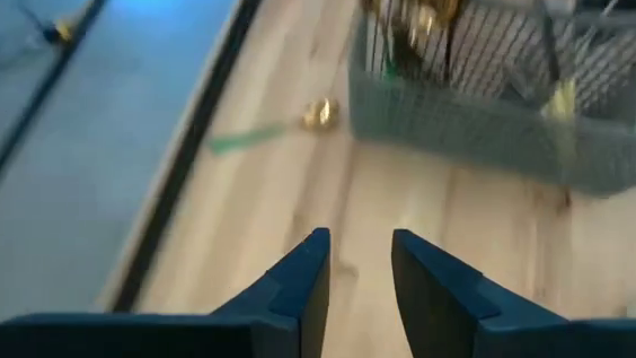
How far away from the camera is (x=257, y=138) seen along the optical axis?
47.4 centimetres

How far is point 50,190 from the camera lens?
51.45 inches

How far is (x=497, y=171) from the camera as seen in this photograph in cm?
43.5

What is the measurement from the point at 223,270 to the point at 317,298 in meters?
0.36

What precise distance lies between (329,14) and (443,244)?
0.37 m

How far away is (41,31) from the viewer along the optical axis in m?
1.58

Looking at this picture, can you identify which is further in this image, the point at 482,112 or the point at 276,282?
the point at 482,112

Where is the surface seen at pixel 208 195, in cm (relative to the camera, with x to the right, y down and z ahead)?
(-13.4, 2.1, 44.8)

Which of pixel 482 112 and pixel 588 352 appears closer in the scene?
pixel 588 352

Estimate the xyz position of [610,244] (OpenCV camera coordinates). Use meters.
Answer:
(0.327, 0.073, 0.396)

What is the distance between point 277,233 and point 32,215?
1282mm

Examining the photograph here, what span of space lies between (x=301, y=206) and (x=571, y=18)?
360mm

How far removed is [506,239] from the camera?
1.328 feet

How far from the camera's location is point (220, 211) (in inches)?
17.29

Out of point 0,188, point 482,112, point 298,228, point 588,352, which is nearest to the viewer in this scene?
point 588,352

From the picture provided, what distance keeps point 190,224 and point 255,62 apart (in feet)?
0.80

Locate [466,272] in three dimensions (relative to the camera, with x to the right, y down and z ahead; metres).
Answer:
(0.031, 0.019, 0.074)

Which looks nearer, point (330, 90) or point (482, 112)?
point (482, 112)

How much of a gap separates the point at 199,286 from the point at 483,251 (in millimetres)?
321

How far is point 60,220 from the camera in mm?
1263

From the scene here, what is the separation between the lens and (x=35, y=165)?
4.419 feet

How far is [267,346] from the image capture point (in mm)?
41

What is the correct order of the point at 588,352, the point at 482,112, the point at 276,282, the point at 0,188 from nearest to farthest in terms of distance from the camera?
the point at 588,352 < the point at 276,282 < the point at 482,112 < the point at 0,188
